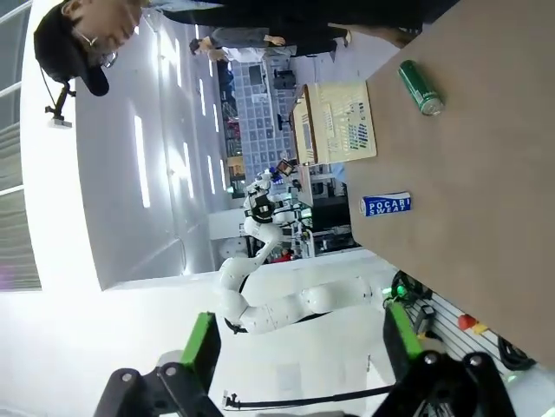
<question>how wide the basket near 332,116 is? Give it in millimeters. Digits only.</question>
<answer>245</answer>
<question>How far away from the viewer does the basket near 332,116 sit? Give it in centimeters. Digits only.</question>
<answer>90.8</answer>
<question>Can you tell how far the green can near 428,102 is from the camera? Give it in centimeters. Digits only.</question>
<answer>52.8</answer>
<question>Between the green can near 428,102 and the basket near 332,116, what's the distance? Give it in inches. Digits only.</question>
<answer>16.1</answer>
